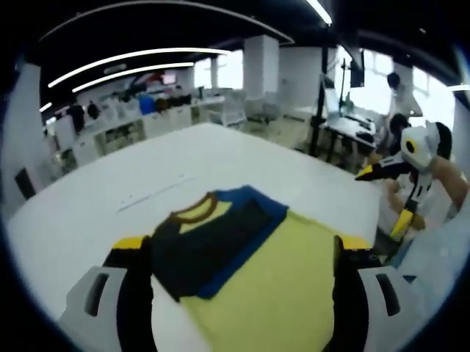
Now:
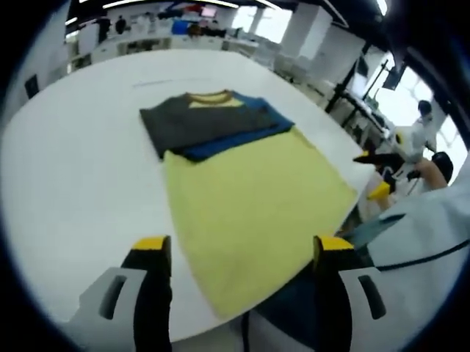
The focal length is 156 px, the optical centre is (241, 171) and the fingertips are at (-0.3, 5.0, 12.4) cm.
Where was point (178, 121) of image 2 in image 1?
[176, 258]
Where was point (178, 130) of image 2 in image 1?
[180, 271]
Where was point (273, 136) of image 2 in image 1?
[272, 234]
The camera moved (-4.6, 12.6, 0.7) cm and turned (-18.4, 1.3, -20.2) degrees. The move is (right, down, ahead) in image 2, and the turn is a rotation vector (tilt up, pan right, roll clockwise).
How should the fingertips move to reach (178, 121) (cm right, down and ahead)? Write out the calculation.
In image 1: (176, 258)
Lens distortion: too large to triangulate
Depth by eye ≈ 27.1 cm
Right of the camera ≈ -11.9 cm
Down from the camera ≈ -9.7 cm
Offset = (right, down, depth) − fingertips = (-11.9, -9.7, 27.1) − (-0.3, 5.0, 12.4) = (-11.6, -14.7, 14.7) cm
Is that point where the fingertips would close? no
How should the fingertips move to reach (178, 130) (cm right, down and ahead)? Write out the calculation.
In image 1: (180, 271)
Lens distortion: too large to triangulate
Depth by eye ≈ 25.3 cm
Right of the camera ≈ -11.0 cm
Down from the camera ≈ -7.2 cm
Offset = (right, down, depth) − fingertips = (-11.0, -7.2, 25.3) − (-0.3, 5.0, 12.4) = (-10.7, -12.2, 12.9) cm
Is that point where the fingertips would close? no
